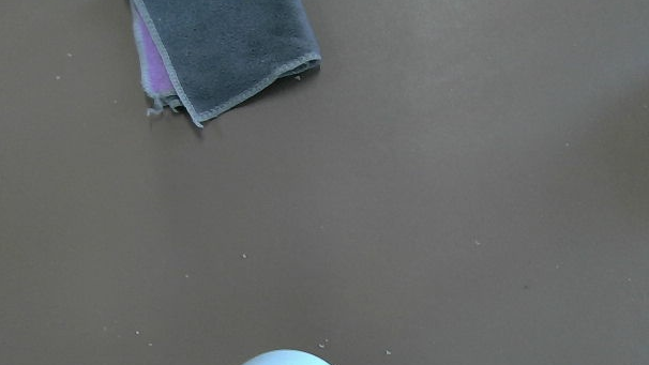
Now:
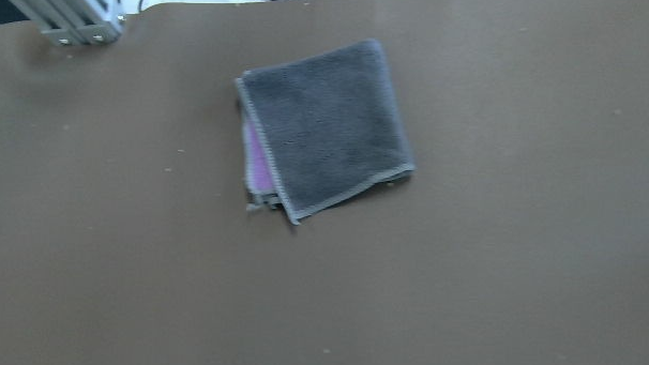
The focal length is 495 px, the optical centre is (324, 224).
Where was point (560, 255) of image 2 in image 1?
[472, 139]
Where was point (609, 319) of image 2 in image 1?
[520, 199]
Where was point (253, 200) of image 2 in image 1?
[153, 105]
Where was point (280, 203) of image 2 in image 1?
[182, 106]
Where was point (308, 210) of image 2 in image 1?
[213, 111]
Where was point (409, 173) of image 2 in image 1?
[316, 64]
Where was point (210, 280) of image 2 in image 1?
[117, 194]
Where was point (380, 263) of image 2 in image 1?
[292, 162]
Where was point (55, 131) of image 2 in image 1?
out of view
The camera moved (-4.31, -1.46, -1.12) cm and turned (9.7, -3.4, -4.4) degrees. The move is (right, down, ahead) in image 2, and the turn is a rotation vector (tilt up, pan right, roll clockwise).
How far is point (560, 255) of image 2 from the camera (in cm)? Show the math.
Same point in image 1: (472, 139)
Lens distortion: small
Corrected for the turn = (472, 139) rotated by (-9.7, 3.4, 4.4) degrees = (505, 235)
Disparity in x = 505 - 560 = -55 px
Pixels from centre = 505 - 324 = 181 px
Depth = (focal length * move right - pixels from centre * move ahead) / disparity = (495 * (-4.31) - 181 * (-1.12)) / (-55) = (-2133.45 - (-202.72)) / (-55) = -1930.73 / (-55) = 35.1 cm
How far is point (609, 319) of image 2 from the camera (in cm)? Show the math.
Same point in image 1: (520, 199)
Lens distortion: small
Corrected for the turn = (520, 199) rotated by (-9.7, 3.4, 4.4) degrees = (555, 300)
Disparity in x = 555 - 609 = -54 px
Pixels from centre = 555 - 324 = 231 px
Depth = (focal length * move right - pixels from centre * move ahead) / disparity = (495 * (-4.31) - 231 * (-1.12)) / (-54) = (-2133.45 - (-258.72)) / (-54) = -1874.73 / (-54) = 34.7 cm
